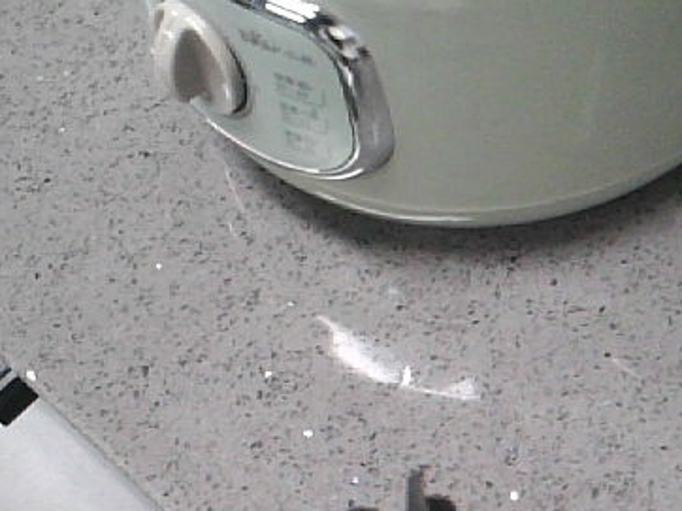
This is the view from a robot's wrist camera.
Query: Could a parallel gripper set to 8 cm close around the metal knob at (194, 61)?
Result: Yes.
